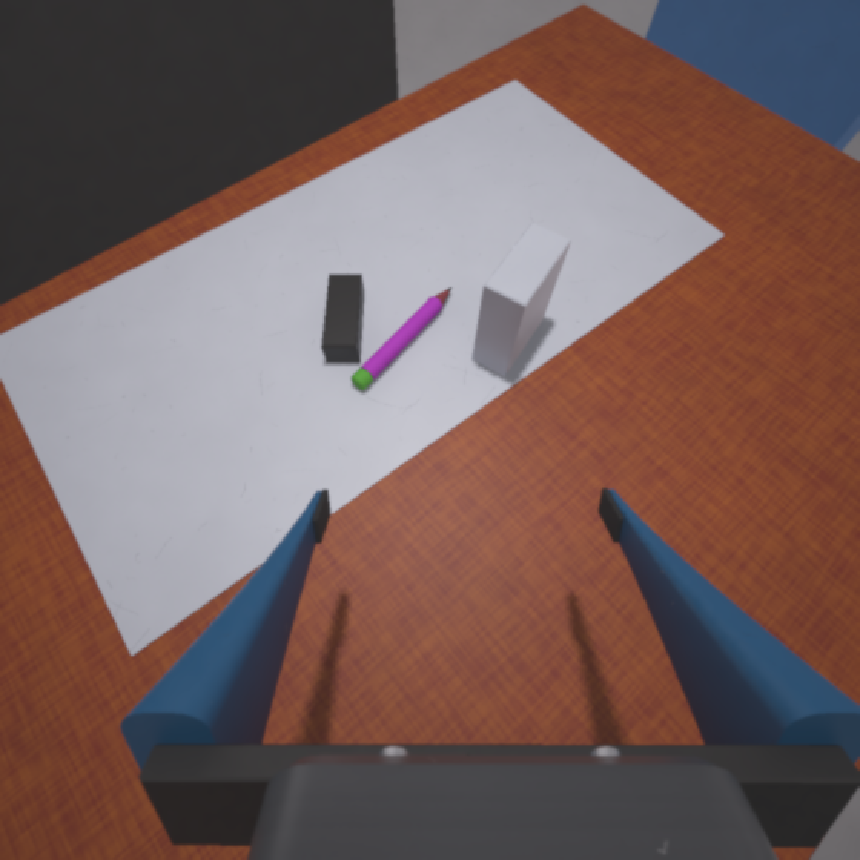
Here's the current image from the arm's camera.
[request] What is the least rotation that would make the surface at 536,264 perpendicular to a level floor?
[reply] Roughly 90°
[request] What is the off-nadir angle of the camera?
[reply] Roughly 24°
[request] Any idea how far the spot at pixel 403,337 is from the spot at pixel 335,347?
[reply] Roughly 4.1 cm
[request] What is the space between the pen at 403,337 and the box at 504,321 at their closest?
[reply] Roughly 3.4 cm
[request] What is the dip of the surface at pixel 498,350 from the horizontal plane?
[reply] Roughly 90°
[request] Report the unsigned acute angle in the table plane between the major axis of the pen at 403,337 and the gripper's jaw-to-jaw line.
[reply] Roughly 52°
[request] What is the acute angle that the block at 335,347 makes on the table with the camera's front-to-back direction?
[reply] Roughly 1°
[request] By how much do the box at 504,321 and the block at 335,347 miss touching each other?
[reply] Roughly 6.8 cm
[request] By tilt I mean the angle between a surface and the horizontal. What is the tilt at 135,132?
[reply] Roughly 90°
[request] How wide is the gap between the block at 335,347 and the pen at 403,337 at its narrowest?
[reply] Roughly 0.5 cm
